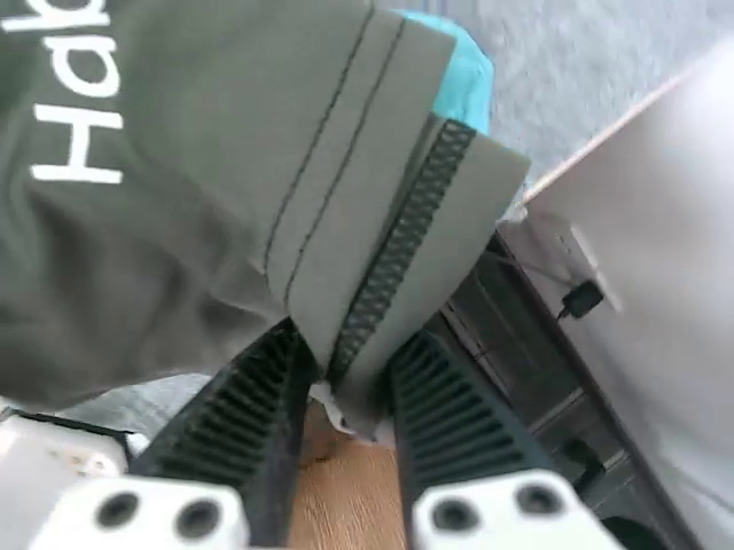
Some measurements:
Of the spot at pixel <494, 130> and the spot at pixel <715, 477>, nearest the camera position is the spot at pixel <494, 130>.
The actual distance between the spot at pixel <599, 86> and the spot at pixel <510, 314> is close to 87 centimetres.
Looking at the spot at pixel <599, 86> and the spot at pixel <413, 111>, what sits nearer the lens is the spot at pixel <413, 111>.
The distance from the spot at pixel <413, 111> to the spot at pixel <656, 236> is 59 centimetres.
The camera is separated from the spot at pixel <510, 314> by 112 centimetres.
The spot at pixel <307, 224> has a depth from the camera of 12 centimetres.
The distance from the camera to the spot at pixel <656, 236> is 60 centimetres.
